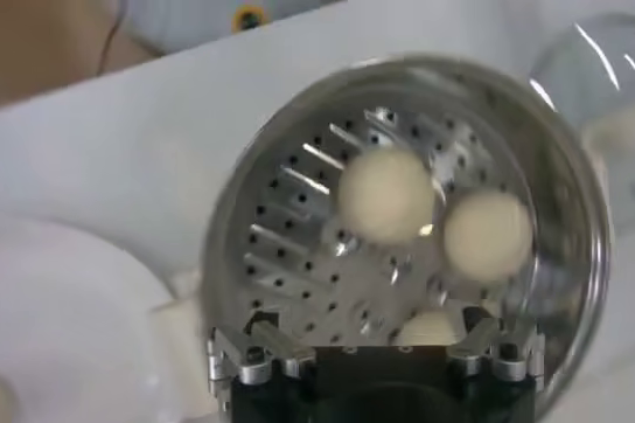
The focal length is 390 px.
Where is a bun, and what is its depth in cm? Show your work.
Position in the image: (385, 193)
Edge pixels: (337, 195), (434, 195)
Size in pixels = 434 - 337 = 97 px
Real size ~ 7.5 cm
Depth = focal length * real size / size in pixels = 390 * 7.5 / 97 = 30.2 cm
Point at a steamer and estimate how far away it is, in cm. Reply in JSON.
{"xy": [583, 235], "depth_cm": 30.6}
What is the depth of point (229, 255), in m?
0.302
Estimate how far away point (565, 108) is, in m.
0.518
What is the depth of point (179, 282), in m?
0.421
